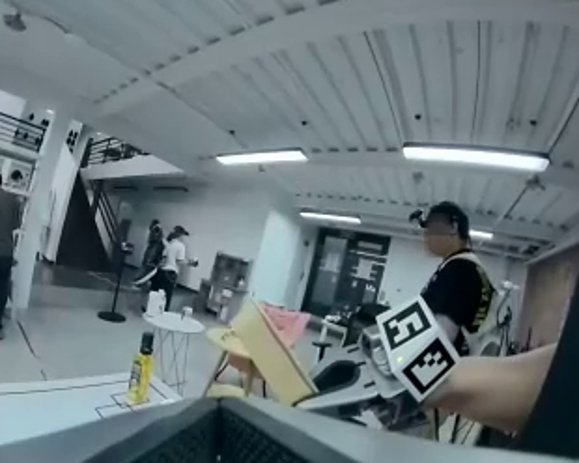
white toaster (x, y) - White toaster not visible
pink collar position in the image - No pink collar in this image
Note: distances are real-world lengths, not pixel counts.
est. distance point 25,310 to point 374,55 - 4.36 m
container position in the image - 264,350
